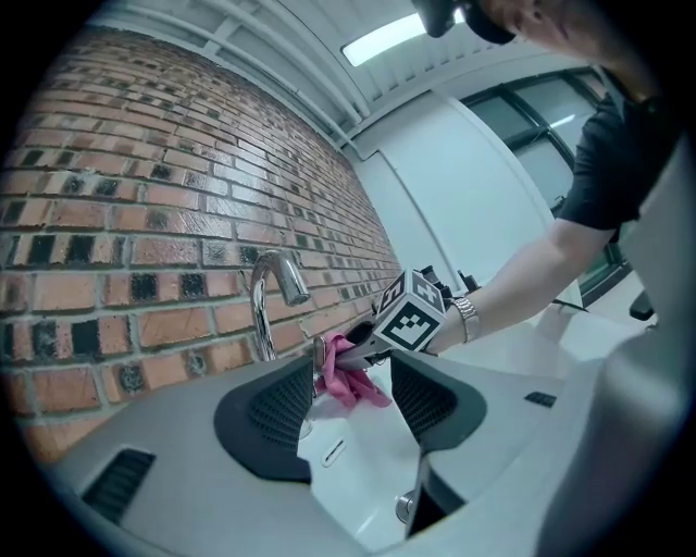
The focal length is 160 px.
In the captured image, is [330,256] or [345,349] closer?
[345,349]

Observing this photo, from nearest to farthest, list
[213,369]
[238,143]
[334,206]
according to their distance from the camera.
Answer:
[213,369], [238,143], [334,206]

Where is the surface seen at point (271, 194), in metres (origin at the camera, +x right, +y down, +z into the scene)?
(-0.244, -0.252, 0.444)

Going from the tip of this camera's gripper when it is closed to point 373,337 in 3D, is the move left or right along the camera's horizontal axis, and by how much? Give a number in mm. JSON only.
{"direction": "right", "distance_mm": 25}

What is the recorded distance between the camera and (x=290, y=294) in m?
0.136

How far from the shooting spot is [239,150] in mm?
383

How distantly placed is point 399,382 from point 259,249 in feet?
1.237

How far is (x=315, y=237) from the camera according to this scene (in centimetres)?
55.3

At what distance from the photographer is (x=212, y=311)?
22.2 cm

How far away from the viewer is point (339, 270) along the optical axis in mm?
599

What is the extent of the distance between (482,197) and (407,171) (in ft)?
2.393

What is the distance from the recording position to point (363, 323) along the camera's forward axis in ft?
0.922

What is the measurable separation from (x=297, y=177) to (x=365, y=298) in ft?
1.920

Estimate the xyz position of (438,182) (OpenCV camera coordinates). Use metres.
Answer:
(0.788, -0.841, 1.245)

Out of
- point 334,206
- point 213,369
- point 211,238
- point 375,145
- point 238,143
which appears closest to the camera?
point 213,369

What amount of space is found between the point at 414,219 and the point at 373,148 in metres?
0.995

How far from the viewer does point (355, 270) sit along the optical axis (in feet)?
2.289

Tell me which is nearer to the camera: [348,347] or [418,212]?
[348,347]

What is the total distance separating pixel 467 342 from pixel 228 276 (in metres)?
0.421

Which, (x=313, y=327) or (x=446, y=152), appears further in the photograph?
(x=446, y=152)

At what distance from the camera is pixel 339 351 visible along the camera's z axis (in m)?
0.257

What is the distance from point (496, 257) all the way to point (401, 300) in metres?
1.411

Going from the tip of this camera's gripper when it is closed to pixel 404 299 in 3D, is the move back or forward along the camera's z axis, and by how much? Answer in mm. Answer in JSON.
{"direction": "forward", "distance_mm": 63}

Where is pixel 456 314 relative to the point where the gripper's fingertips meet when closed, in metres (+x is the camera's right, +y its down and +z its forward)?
(0.143, 0.003, 0.098)

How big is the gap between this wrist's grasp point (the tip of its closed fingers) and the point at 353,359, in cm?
13.7

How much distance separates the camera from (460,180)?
1143 mm

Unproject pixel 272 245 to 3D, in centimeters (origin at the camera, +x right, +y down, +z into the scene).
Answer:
(-19.7, -7.7, 38.4)
